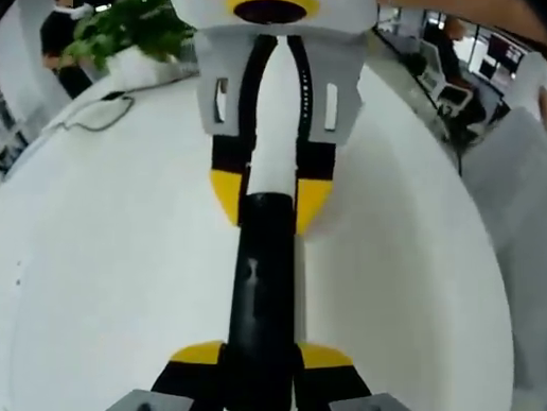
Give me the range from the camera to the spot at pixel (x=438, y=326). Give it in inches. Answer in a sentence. From the lens, the spot at pixel (x=438, y=326) is about 5.1 in away.
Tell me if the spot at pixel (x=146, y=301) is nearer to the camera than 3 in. No.
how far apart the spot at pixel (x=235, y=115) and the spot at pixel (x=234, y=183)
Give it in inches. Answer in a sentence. distance from the spot at pixel (x=235, y=115) to the spot at pixel (x=234, y=183) is roughly 1.7 in
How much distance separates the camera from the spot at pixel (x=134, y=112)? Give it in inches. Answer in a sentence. Looking through the camera, the spot at pixel (x=134, y=112) is about 14.4 in away.
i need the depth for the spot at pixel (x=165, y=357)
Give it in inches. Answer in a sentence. The camera depth at the spot at pixel (x=165, y=357) is 4.8 in.
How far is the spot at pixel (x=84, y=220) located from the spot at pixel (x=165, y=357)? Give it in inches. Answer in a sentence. The 3D distance between the spot at pixel (x=84, y=220) and the spot at pixel (x=165, y=357) comes to 7.8 in.
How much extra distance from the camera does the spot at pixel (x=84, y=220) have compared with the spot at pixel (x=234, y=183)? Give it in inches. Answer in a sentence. From the camera, the spot at pixel (x=84, y=220) is more distant than the spot at pixel (x=234, y=183) by 2.3 in.
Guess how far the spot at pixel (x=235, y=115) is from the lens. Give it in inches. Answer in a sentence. From the viewpoint of this photo, the spot at pixel (x=235, y=115) is 4.7 in away.
